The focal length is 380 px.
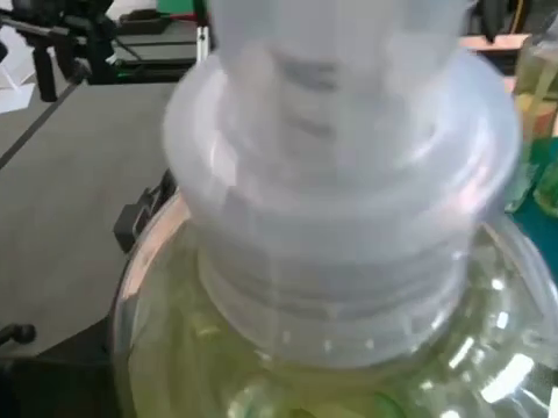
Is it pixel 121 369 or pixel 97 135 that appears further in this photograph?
pixel 97 135

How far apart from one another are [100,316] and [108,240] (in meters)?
0.345

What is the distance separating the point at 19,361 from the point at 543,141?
495 millimetres

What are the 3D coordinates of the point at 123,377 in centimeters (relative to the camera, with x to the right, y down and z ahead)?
(-2.3, 2.5, 5.4)

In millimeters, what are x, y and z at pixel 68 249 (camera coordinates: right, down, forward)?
(-851, 162, 1482)

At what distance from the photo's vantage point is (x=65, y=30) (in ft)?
1.919

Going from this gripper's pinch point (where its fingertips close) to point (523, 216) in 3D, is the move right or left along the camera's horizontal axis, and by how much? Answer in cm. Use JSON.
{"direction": "right", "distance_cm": 30.3}

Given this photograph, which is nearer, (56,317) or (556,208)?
(556,208)

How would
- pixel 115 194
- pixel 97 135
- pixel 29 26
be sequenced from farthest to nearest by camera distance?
pixel 97 135
pixel 115 194
pixel 29 26

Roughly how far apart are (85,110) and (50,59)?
1853mm

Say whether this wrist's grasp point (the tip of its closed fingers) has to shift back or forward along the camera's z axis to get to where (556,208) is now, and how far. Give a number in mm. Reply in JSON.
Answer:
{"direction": "forward", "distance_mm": 340}

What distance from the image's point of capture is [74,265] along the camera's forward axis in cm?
142.3

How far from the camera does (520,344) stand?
61mm

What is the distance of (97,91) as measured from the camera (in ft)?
8.044

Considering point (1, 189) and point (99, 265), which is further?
point (1, 189)

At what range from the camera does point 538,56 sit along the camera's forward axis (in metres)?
0.351

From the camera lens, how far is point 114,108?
2273mm

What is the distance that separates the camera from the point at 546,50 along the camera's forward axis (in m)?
0.348

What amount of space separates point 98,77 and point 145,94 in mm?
1740

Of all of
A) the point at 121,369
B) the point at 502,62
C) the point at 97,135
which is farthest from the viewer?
the point at 97,135

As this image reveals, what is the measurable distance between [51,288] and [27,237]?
33.7 cm

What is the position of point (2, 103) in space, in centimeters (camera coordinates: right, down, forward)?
(-181.3, -69.0, 238.9)

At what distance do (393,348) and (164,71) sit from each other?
818mm

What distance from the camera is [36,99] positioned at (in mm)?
2406

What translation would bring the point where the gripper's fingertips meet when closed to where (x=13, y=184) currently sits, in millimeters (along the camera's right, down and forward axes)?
(-1314, -141, 1684)

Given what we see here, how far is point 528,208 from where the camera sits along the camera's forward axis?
0.490 m

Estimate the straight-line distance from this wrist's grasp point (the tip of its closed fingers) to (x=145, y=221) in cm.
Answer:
37.4
